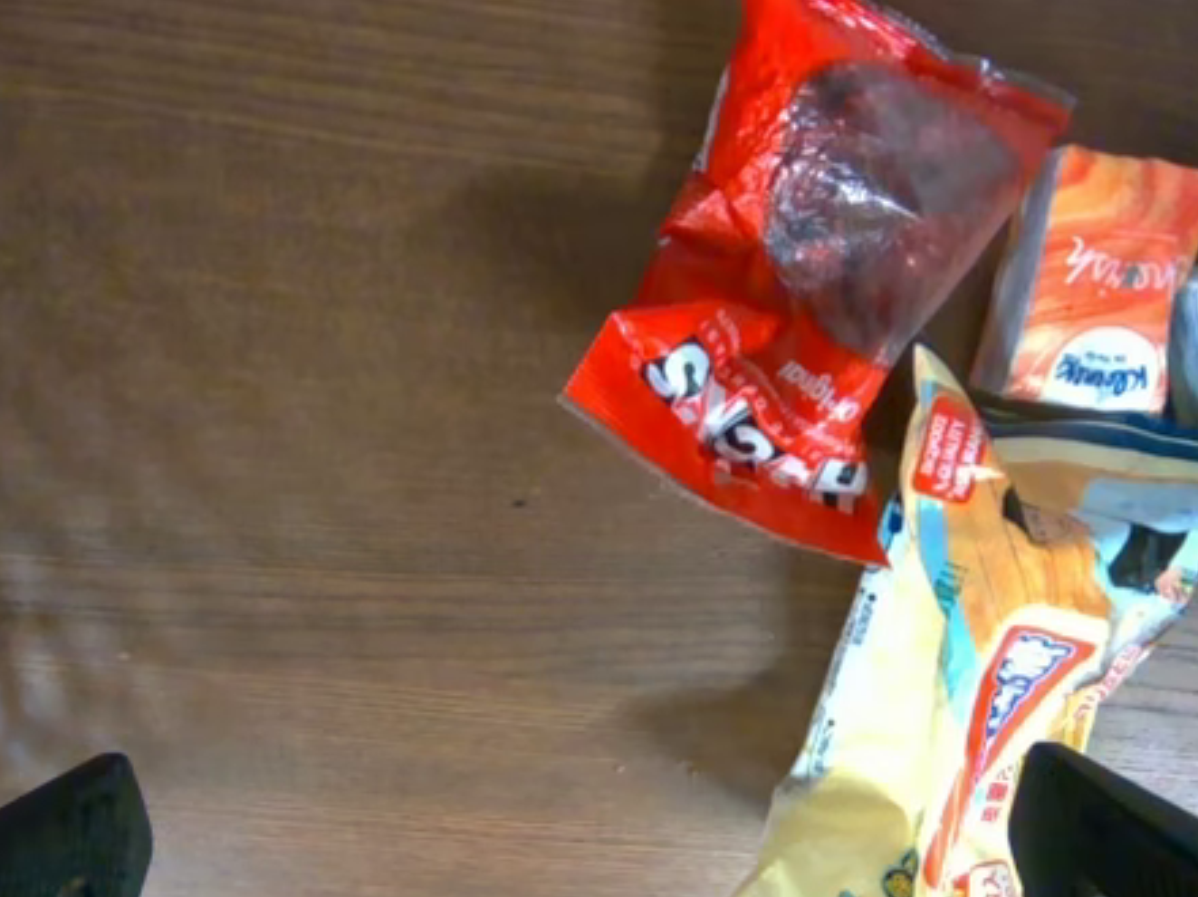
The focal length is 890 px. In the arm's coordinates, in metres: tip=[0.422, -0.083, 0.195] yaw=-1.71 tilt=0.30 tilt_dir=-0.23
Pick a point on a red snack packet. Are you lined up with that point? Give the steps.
Red snack packet: at (870, 159)
Going straight down, the gripper lands at: (567, 492)
Error right in the picture ≈ 0.082 m
Error up in the picture ≈ 0.100 m
Picture right, in the arm's axes = (cos(yaw), sin(yaw)) = (cos(-1.71), sin(-1.71)) = (-0.139, -0.990)
Picture up, in the arm's axes = (-sin(yaw), cos(yaw)) = (0.990, -0.139)
Move = error right × picture right + error up × picture up = 0.082 × (-0.139, -0.990) + 0.100 × (0.990, -0.139) = (0.088, -0.095) m
New position = tip + move = (0.422, -0.083) + (0.088, -0.095) = (0.510, -0.178) m
Distance to move = √(0.088² + (-0.095)²) = 0.129 m
Lined up (within 0.02 m)? 0.129 ≥ 0.02, so no
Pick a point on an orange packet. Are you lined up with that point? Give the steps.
Orange packet: at (1112, 221)
Going straight down, the gripper lands at: (567, 492)
Error right in the picture ≈ 0.157 m
Error up in the picture ≈ 0.087 m
Picture right, in the arm's axes = (cos(yaw), sin(yaw)) = (cos(-1.71), sin(-1.71)) = (-0.139, -0.990)
Picture up, in the arm's axes = (-sin(yaw), cos(yaw)) = (0.990, -0.139)
Move = error right × picture right + error up × picture up = 0.157 × (-0.139, -0.990) + 0.087 × (0.990, -0.139) = (0.064, -0.168) m
New position = tip + move = (0.422, -0.083) + (0.064, -0.168) = (0.486, -0.251) m
Distance to move = √(0.064² + (-0.168)²) = 0.180 m
Lined up (within 0.02 m)? 0.180 ≥ 0.02, so no
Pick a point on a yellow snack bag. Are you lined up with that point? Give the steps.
Yellow snack bag: at (1063, 520)
Going straight down, the gripper lands at: (567, 492)
Error right in the picture ≈ 0.135 m
Error up in the picture ≈ 0.003 m
Picture right, in the arm's axes = (cos(yaw), sin(yaw)) = (cos(-1.71), sin(-1.71)) = (-0.139, -0.990)
Picture up, in the arm's axes = (-sin(yaw), cos(yaw)) = (0.990, -0.139)
Move = error right × picture right + error up × picture up = 0.135 × (-0.139, -0.990) + 0.003 × (0.990, -0.139) = (-0.016, -0.134) m
New position = tip + move = (0.422, -0.083) + (-0.016, -0.134) = (0.406, -0.217) m
Distance to move = √((-0.016)² + (-0.134)²) = 0.135 m
Lined up (within 0.02 m)? 0.135 ≥ 0.02, so no
